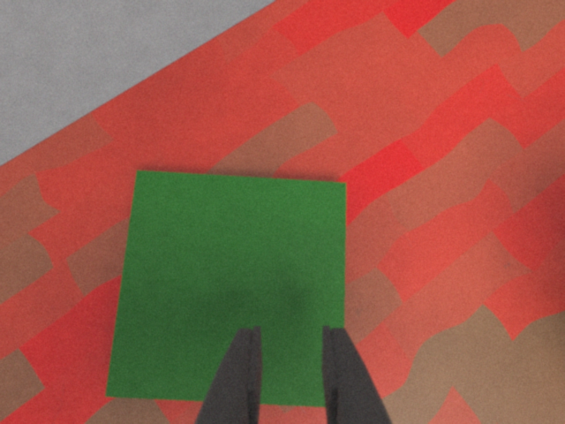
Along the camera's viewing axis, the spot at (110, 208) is 177 mm out.
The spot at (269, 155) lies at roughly 185 mm from the camera.
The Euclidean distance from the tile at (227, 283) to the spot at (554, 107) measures 168 mm.
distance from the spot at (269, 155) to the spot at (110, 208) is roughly 70 mm
